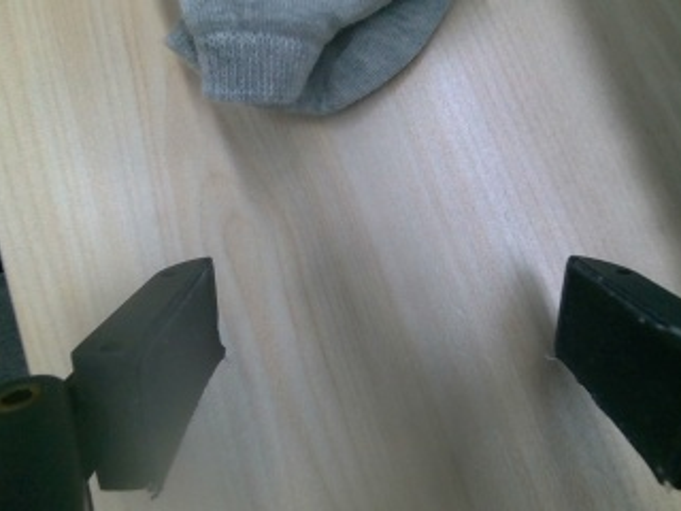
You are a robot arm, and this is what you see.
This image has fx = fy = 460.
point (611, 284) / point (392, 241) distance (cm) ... 5.7
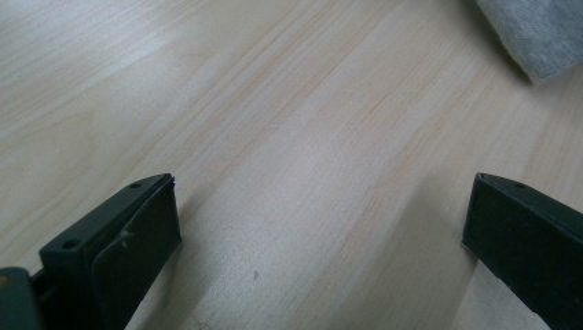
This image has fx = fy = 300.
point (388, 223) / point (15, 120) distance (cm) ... 14.7
